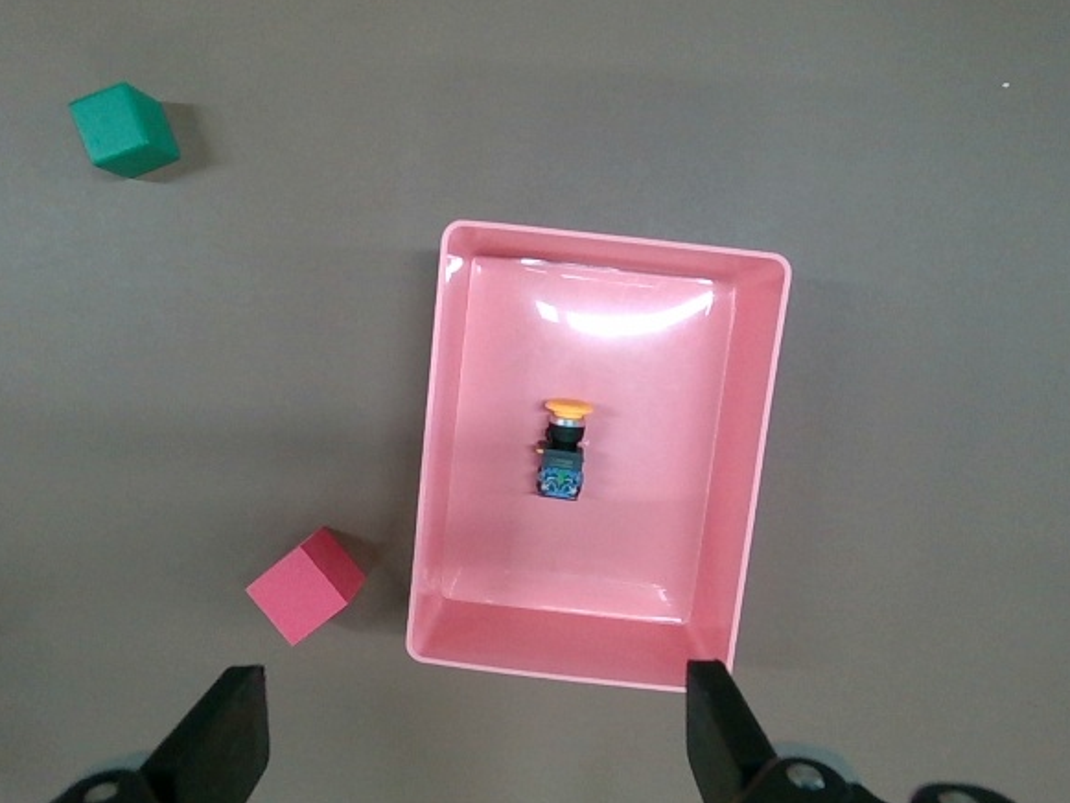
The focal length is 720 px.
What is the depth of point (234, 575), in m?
0.63
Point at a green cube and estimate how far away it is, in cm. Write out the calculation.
Pixel: (124, 128)
Opposite edges: (85, 147), (165, 114)
Apparent size = √((165 − 85)² + (147 − 114)²) = 87 px
True size ≈ 6.5 cm
Distance = focal length × true size ÷ apparent size = 720 × 6.5 ÷ 87 = 53.8 cm
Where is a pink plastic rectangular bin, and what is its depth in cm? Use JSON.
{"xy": [612, 586], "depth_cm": 61.3}
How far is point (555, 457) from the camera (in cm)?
57.0
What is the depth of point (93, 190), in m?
0.59
